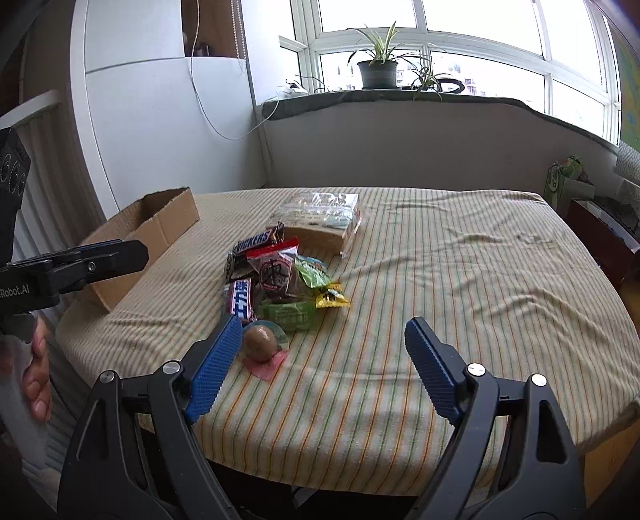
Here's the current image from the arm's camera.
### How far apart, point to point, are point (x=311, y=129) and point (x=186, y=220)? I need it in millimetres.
571mm

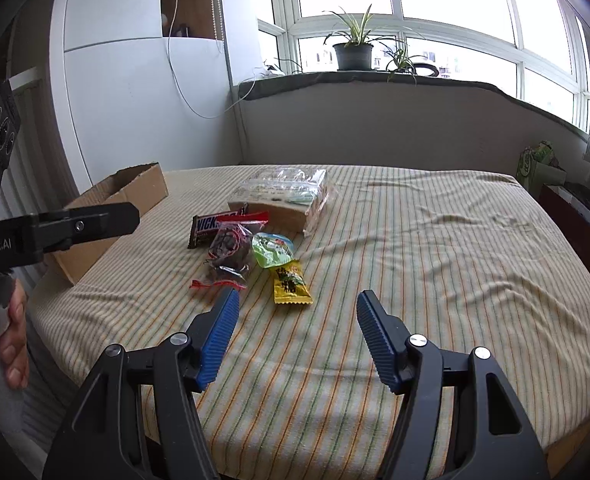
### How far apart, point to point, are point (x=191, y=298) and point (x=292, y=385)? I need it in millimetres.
113mm

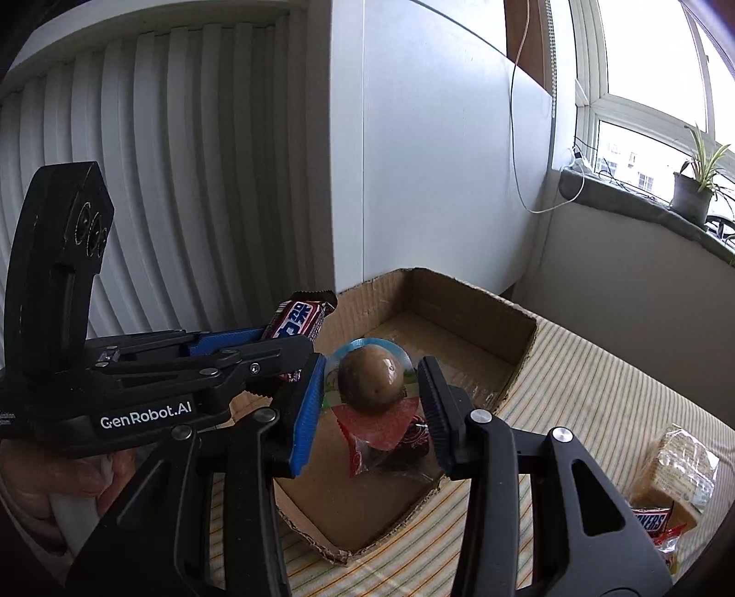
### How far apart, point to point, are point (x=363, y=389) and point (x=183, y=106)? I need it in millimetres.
323mm

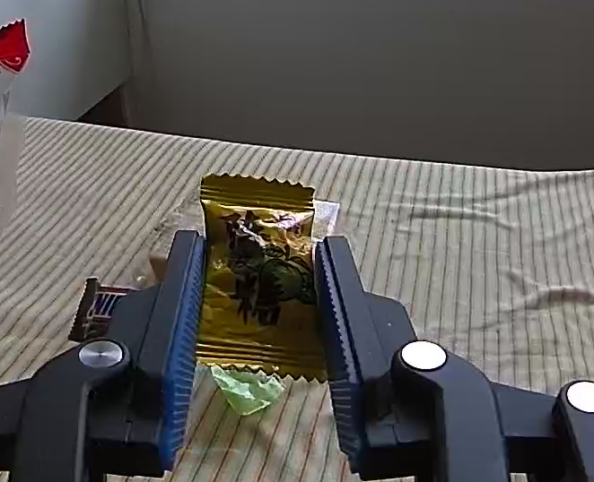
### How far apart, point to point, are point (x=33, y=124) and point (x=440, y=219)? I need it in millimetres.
394mm

